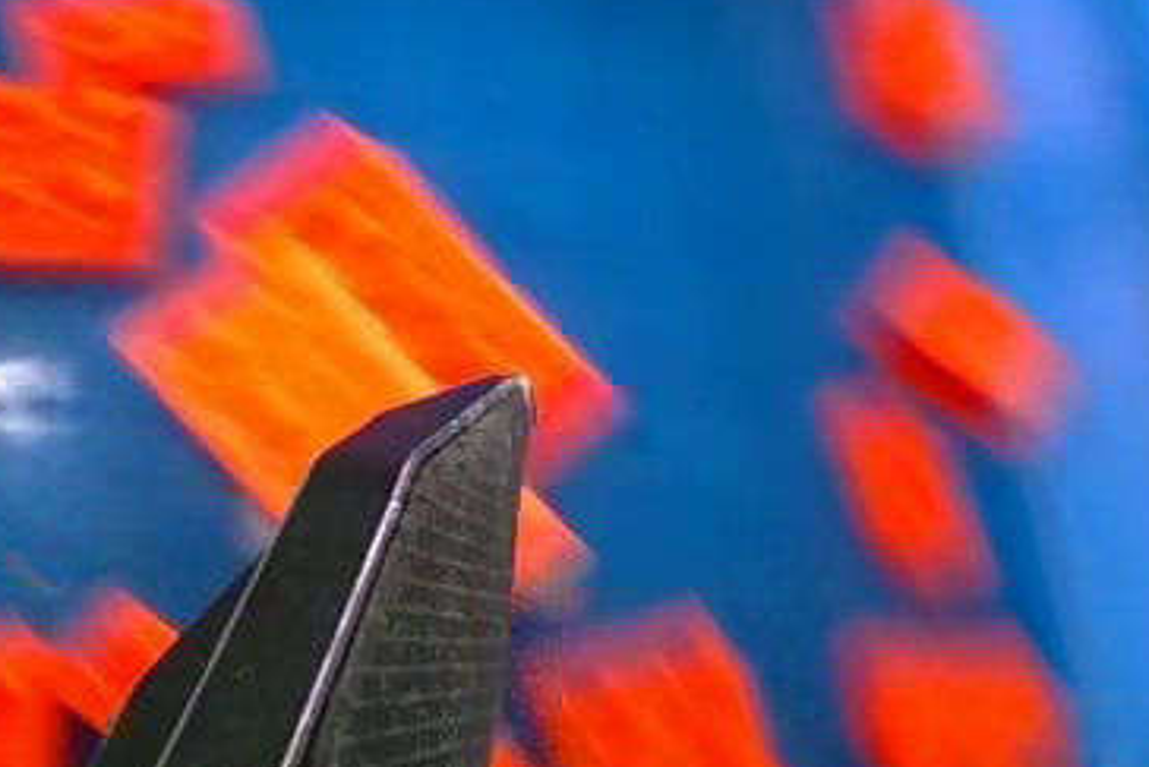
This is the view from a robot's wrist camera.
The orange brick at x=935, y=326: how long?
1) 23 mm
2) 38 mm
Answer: 2)
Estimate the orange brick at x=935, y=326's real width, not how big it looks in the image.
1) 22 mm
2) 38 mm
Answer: 1)
